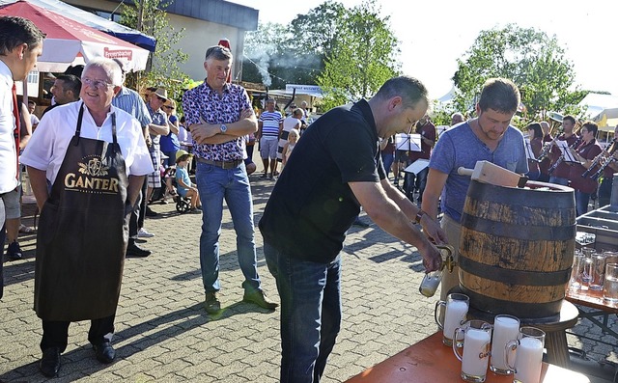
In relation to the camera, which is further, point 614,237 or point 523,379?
point 614,237

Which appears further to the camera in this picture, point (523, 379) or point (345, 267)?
point (345, 267)

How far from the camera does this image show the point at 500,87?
10.1 feet

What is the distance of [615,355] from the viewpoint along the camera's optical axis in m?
4.54

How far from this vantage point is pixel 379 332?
4582mm

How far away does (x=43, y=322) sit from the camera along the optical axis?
350 centimetres

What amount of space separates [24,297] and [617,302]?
4.40 meters

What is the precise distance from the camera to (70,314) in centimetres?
338

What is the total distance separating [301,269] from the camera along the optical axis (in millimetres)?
2682

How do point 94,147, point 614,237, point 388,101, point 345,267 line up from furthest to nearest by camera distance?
1. point 345,267
2. point 614,237
3. point 94,147
4. point 388,101

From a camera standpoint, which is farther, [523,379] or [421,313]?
[421,313]

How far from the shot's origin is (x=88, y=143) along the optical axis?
3244 mm

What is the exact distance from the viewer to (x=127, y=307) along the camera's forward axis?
4.80 meters

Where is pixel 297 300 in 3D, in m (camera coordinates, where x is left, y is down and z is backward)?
(0.05, 0.51, -2.69)

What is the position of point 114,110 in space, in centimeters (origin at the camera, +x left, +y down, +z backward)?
(118, -49, -350)

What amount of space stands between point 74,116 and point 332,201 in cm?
170

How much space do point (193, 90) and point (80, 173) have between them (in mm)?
1608

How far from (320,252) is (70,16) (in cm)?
725

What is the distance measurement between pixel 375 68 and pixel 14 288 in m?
19.4

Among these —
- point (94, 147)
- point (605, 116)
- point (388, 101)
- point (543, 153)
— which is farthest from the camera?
point (605, 116)

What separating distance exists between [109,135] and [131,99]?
2.30m

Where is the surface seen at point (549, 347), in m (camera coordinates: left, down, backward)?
(-1.11, 0.72, -2.66)

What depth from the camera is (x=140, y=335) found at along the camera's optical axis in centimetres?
423
